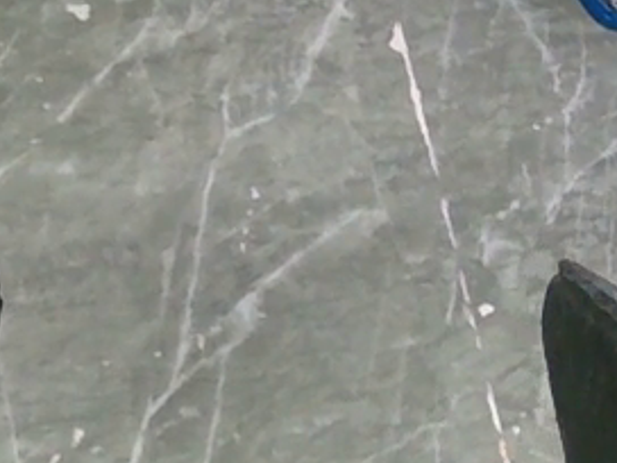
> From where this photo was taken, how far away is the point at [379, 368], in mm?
465 mm
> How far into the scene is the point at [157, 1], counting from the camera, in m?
0.523 m
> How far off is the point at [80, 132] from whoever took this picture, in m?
0.477 m
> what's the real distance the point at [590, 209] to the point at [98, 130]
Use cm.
26.7 cm
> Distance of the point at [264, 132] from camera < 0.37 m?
no
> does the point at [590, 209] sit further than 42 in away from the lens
no
